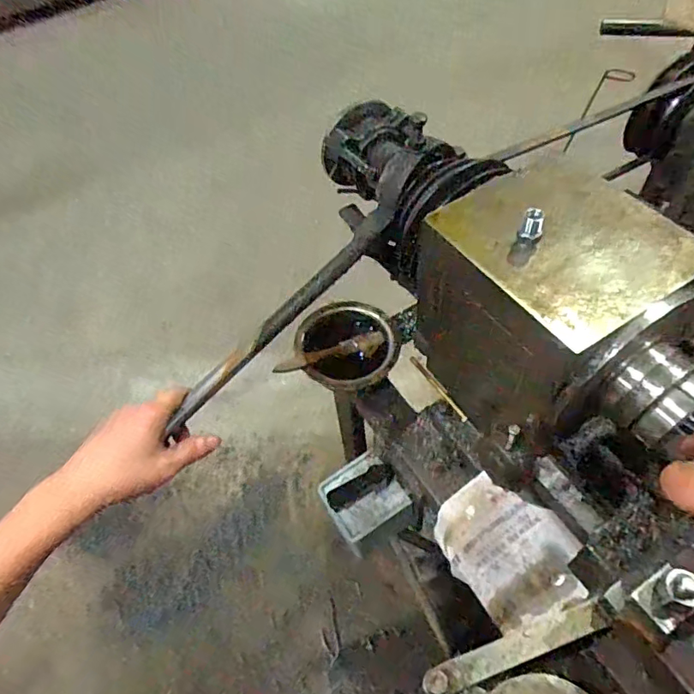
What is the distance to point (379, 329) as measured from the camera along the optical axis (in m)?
0.683

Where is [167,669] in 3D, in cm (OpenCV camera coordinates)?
(-41.4, 74.3, 118.8)

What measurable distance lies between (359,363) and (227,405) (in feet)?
2.757

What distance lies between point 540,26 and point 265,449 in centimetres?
134.7

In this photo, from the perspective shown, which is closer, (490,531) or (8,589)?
(8,589)

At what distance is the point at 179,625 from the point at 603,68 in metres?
1.783

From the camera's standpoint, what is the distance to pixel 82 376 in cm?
34.4

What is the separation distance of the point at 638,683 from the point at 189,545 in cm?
128.3

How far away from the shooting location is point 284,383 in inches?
58.29

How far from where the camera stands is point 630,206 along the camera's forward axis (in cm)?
41.6

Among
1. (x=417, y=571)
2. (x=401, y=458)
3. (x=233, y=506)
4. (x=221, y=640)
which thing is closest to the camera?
(x=401, y=458)

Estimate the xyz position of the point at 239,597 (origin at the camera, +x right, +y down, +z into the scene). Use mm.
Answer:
(-267, 622, 1279)

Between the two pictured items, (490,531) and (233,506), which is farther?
(233,506)

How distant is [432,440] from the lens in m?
0.645

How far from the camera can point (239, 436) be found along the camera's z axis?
4.741 feet

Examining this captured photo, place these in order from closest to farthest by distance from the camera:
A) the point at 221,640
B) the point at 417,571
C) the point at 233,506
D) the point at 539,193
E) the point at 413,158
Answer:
the point at 539,193, the point at 413,158, the point at 417,571, the point at 221,640, the point at 233,506

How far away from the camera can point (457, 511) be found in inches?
23.09

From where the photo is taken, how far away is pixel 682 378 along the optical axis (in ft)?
1.238

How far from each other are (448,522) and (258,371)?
941 millimetres

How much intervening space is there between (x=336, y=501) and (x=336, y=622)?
76.4cm

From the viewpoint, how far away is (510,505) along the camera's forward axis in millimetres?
557

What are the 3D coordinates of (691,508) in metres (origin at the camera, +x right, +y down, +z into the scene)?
(0.212, 0.099, 0.317)

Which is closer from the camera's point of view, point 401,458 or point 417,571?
point 401,458
